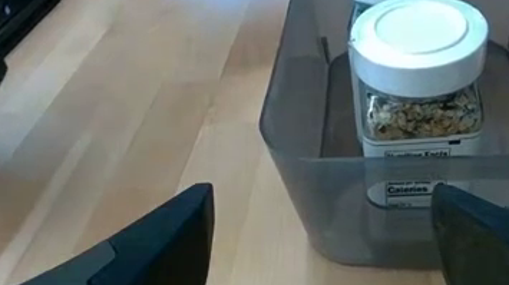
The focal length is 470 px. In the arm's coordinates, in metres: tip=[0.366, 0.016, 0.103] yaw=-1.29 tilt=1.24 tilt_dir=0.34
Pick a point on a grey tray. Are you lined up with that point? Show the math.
Grey tray: pixel (293, 136)
Where the gripper would land if lowered straight down: below the picture
Error right in the picture ≈ -0.010 m
Error up in the picture ≈ 0.095 m
Picture right, in the arm's axes = (cos(yaw), sin(yaw)) = (cos(-1.29), sin(-1.29)) = (0.277, -0.961)
Picture up, in the arm's axes = (-sin(yaw), cos(yaw)) = (0.961, 0.277)
Move = error right · picture right + error up · picture up = -0.010 · (0.277, -0.961) + 0.095 · (0.961, 0.277) = (0.089, 0.036) m
Goal = tip + move = (0.366, 0.016) + (0.089, 0.036) = (0.455, 0.052) m
Length of the move = √(0.089² + 0.036²) = 0.096 m
Lined up (within 0.02 m)? 0.096 ≥ 0.02, so no
